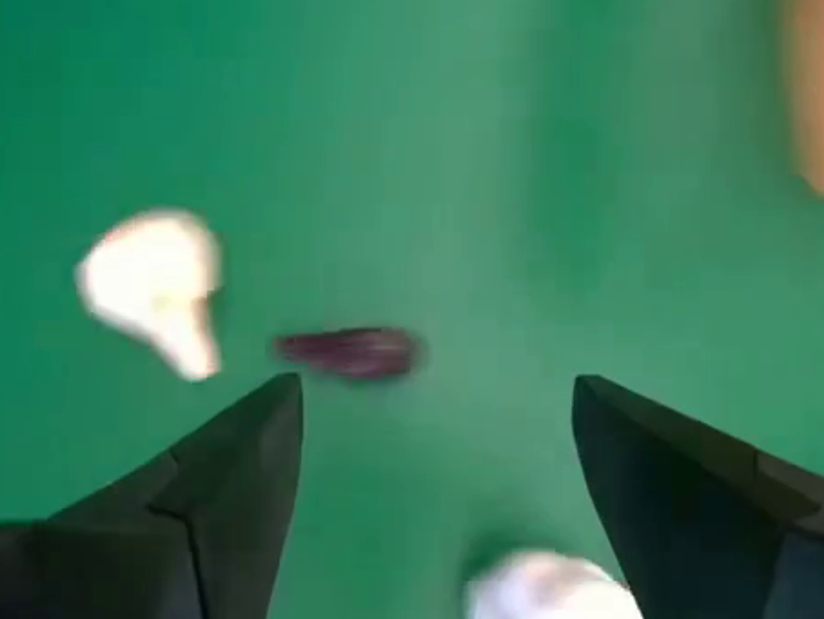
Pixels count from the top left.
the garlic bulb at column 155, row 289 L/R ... left
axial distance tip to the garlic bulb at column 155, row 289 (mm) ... 106
